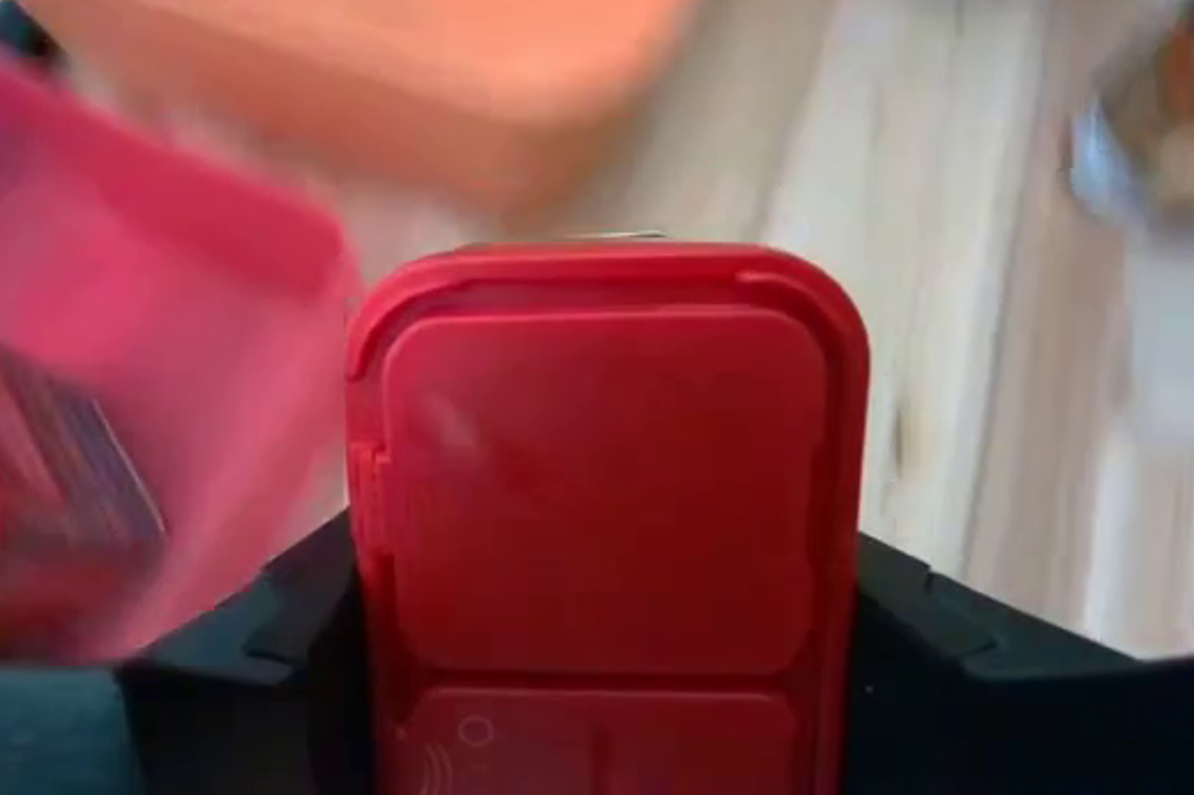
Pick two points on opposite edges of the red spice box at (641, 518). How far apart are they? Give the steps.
Real span ≈ 4.7 cm
Endpoints: (353, 518), (856, 518)
Span in pixels = 856 − 353 = 503 px
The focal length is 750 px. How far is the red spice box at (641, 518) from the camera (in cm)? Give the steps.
Depth = focal length × real span / span in pixels = 750 × 4.7 / 503 = 7.0 cm
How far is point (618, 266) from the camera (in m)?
0.07
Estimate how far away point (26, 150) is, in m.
0.25
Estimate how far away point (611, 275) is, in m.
0.07
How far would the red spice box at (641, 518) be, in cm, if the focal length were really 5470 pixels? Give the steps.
Depth = focal length × real span / span in pixels = 5470 × 4.7 / 503 = 51.1 cm
